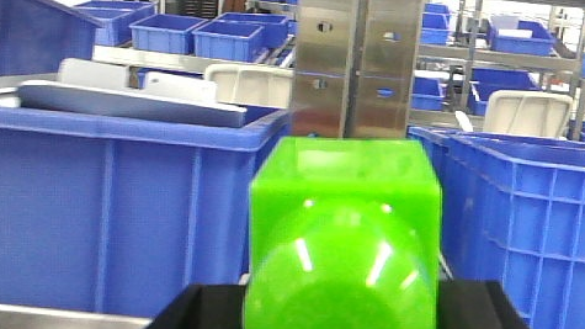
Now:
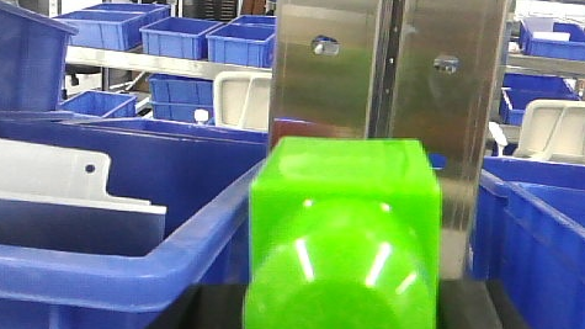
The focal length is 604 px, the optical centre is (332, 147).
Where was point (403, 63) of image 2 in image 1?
[367, 37]
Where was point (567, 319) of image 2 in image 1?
[474, 206]
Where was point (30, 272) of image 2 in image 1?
[187, 133]
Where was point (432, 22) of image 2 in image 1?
[382, 15]
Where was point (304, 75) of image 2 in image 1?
[313, 43]
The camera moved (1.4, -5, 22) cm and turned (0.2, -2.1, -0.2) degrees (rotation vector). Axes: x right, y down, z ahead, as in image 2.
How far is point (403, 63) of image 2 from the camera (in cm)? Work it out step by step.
Same point in image 1: (367, 37)
Lens distortion: small
With the camera's turn undone = (367, 37) rotated by (-0.2, 2.1, 0.2) degrees = (390, 39)
Parallax in y = 39 - 63 = -24 px
Pixels from centre = 39 - 147 = -108 px
Depth = (focal length * move down - pixels from centre * move ahead) / parallax = (604 * (-5) - (-108) * 22) / (-24) = (-3020 - (-2376)) / (-24) = -644 / (-24) = 26.8 cm
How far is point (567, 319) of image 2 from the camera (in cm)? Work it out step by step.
Same point in image 1: (474, 206)
Lens distortion: small
With the camera's turn undone = (474, 206) rotated by (-0.2, 2.1, 0.2) degrees = (497, 209)
Parallax in y = 209 - 319 = -110 px
Pixels from centre = 209 - 147 = 62 px
Depth = (focal length * move down - pixels from centre * move ahead) / parallax = (604 * (-5) - 62 * 22) / (-110) = (-3020 - 1364) / (-110) = -4384 / (-110) = 39.9 cm
